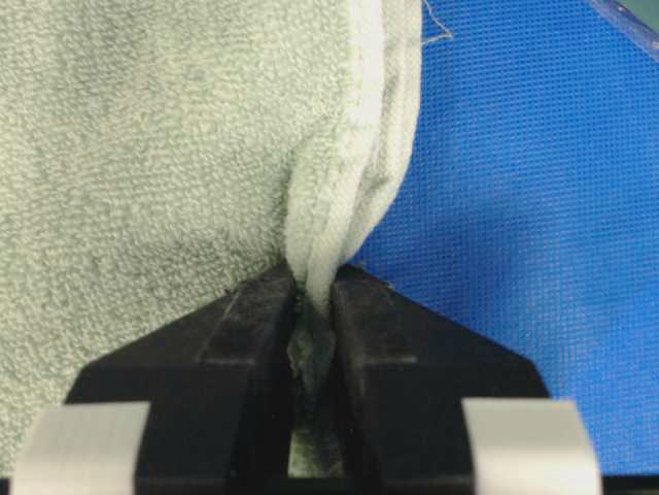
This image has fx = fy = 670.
The surface at (114, 165) — depth? [inches] Round it. Say it as you would aloud.
six inches

So how far away from us is the surface at (447, 227) in this picture? [inches] Round it. Say it as you would aloud.
six inches

Between the surface at (142, 317) and the surface at (447, 227), how far is it? [inches] Round it. Say it as you would aloud.
three inches

Is the surface at (546, 258) at less than 15 inches from the camera? Answer yes or no.
yes

What's the as-the-crow-flies distance from the surface at (155, 95) to the surface at (546, 258)? [inches] Round it. Say it as you would aloud.
four inches

